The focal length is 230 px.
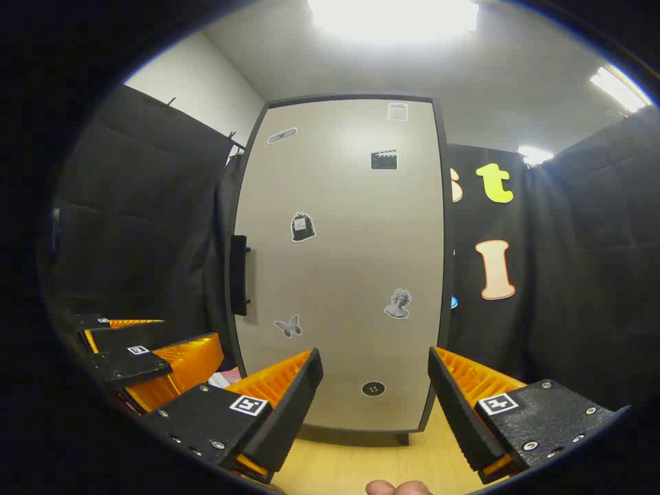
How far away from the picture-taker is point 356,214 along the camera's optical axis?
31.8cm

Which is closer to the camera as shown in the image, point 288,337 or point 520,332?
point 288,337

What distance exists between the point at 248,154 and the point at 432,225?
0.385m

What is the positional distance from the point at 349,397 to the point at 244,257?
0.313 meters

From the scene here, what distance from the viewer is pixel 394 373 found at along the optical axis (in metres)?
0.273

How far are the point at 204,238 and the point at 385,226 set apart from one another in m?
1.049

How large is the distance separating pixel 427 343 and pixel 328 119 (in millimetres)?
469

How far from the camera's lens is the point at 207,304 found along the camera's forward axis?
0.927 meters

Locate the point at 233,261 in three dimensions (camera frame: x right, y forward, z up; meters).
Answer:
(-0.163, 0.343, -0.025)

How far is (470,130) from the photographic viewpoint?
1.300 m

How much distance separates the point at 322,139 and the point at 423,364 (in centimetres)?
45.3

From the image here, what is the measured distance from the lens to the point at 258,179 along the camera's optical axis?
1.229 ft

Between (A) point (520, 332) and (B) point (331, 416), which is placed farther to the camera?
(A) point (520, 332)

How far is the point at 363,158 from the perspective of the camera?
325 mm

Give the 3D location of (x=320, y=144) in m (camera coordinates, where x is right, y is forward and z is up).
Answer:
(-0.025, 0.349, 0.205)

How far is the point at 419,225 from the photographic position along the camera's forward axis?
29.3 centimetres

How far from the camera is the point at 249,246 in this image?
1.168ft

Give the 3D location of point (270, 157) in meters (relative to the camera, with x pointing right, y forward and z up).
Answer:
(-0.120, 0.376, 0.189)

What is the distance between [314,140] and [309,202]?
0.138 meters

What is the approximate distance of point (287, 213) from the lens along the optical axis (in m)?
0.345

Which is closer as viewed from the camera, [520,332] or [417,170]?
[417,170]
